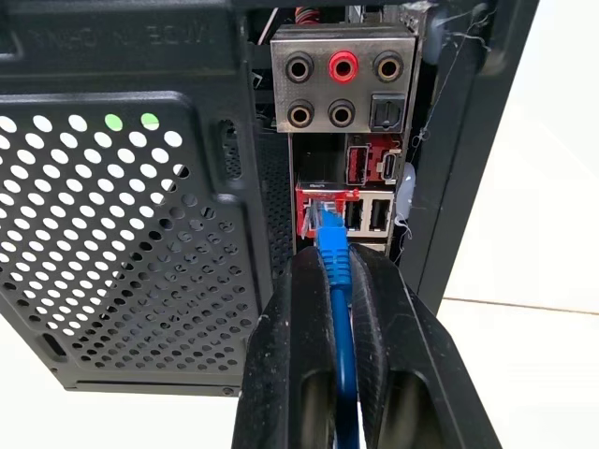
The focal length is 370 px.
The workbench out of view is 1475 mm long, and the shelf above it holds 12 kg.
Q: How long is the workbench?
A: The workbench is 1475 mm long.
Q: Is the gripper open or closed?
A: The gripper is closed around the cable.
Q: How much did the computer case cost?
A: Can't tell from the photo.
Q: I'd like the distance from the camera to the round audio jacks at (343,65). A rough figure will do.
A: ~0.09 m
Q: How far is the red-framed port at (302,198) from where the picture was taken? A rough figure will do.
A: ~0.12 m
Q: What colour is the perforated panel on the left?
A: Black.
